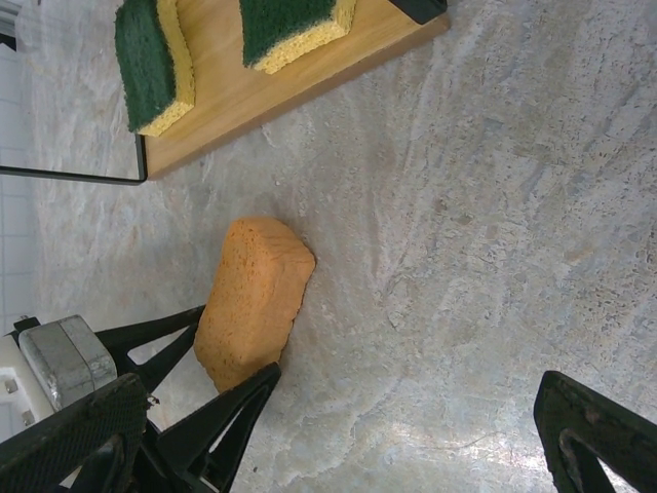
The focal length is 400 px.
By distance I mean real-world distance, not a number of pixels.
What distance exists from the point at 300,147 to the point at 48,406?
17.9cm

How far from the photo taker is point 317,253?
0.788 ft

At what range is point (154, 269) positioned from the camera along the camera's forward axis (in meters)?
0.37

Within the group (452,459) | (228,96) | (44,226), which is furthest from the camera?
(44,226)

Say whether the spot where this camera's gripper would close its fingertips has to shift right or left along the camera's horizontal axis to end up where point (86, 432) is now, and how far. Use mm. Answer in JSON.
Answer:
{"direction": "left", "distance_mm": 47}

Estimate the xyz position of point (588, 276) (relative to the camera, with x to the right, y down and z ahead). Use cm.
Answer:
(9.7, 1.1, 15.1)

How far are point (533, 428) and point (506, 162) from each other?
0.11 meters

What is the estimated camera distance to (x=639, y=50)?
0.456ft

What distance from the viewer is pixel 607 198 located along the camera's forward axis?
146mm

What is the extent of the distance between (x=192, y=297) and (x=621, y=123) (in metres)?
0.30

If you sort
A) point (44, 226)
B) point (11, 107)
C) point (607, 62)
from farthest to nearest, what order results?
point (11, 107), point (44, 226), point (607, 62)

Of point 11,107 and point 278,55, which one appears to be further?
point 11,107

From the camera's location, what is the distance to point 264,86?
0.25 m

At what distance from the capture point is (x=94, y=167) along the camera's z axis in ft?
1.52

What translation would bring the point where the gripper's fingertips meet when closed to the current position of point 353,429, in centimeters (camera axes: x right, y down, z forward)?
(1.0, 6.8, 13.1)

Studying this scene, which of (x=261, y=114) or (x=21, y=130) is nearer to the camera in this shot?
(x=261, y=114)

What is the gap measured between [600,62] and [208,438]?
235mm

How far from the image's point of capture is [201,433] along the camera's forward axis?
7.86 inches

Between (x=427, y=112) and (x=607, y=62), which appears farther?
(x=427, y=112)

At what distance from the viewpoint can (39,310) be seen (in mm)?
630

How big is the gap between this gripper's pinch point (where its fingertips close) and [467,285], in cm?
10.6

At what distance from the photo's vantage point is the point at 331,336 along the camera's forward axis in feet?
0.77

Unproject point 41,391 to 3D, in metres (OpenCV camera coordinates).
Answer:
(-0.115, 0.057, 0.158)

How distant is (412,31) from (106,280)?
16.47 inches

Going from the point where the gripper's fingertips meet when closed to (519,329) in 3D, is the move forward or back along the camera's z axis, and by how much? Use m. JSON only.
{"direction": "forward", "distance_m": 0.072}

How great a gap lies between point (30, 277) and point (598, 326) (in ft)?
2.59

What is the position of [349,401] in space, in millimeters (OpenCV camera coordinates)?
(10, 87, 227)
